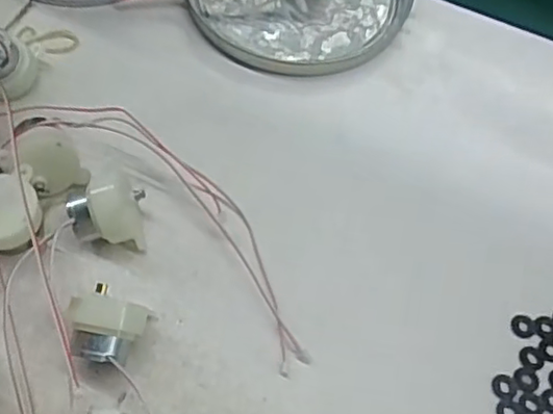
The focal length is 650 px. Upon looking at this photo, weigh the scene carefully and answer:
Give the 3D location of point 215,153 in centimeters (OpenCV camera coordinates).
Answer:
(-3.1, -2.6, 32.3)

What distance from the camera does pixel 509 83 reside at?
0.365 m

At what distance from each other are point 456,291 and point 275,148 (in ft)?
0.361

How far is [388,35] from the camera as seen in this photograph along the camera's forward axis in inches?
14.88

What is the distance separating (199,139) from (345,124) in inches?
3.02

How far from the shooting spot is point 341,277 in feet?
0.984

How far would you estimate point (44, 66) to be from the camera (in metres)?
0.343

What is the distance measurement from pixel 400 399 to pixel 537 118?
0.563 ft

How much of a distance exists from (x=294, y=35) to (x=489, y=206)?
0.142m

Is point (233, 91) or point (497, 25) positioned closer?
point (233, 91)

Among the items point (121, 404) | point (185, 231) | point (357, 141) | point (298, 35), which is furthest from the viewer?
point (298, 35)

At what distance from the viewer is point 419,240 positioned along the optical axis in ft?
1.021

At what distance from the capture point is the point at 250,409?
0.269 meters

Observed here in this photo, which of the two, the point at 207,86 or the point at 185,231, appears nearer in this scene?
the point at 185,231

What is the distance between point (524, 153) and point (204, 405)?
202 mm

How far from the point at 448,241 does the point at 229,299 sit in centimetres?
10.6

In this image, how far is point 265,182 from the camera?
1.048 ft

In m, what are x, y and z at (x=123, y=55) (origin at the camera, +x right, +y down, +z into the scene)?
(-0.083, -0.082, 0.351)

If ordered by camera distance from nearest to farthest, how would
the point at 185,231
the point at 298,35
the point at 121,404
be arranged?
the point at 121,404 → the point at 185,231 → the point at 298,35

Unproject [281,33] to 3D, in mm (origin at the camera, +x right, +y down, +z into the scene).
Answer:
(2, -98, 373)

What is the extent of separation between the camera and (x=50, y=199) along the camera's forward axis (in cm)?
30.2

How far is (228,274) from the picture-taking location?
296 millimetres

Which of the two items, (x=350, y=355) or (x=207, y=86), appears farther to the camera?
(x=207, y=86)
